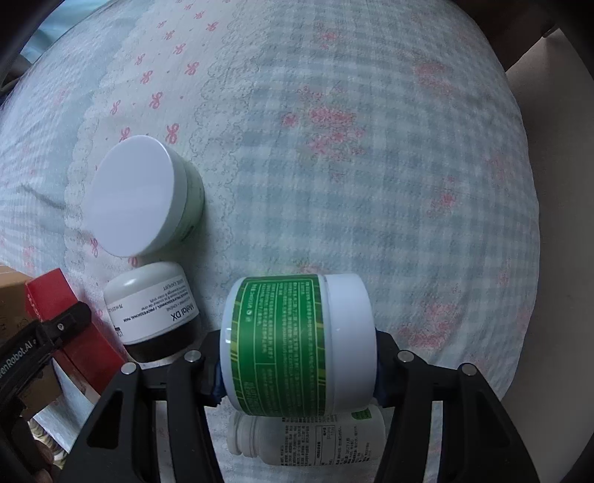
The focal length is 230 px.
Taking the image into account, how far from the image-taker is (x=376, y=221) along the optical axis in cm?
12.6

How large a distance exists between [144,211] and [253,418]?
0.122 m

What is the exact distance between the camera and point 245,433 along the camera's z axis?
0.092 metres

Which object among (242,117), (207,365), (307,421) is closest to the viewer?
(207,365)

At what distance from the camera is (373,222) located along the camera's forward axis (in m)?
0.126

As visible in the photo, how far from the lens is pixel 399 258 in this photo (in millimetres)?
128

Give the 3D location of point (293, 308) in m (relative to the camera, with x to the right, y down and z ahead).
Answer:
(-0.001, 0.020, 0.082)

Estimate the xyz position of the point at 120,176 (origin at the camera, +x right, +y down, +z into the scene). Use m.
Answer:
(-0.091, -0.039, 0.086)

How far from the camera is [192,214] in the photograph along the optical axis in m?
0.110

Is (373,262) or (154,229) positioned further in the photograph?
(373,262)

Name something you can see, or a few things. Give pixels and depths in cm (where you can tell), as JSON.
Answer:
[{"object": "white bottle", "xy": [304, 438]}, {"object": "green label", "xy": [297, 341], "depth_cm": 7.4}, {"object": "white lid", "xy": [143, 193], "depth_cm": 8.7}, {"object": "white Metal DX jar", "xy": [152, 301], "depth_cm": 9.0}]

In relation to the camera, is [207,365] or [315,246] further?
[315,246]

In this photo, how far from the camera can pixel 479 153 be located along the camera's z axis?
125 millimetres

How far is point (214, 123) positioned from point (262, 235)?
7.9cm

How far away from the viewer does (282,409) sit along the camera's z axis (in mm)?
77

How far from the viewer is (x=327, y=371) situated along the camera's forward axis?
0.236ft

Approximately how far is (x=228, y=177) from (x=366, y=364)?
117mm

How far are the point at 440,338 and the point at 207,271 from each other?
0.534ft
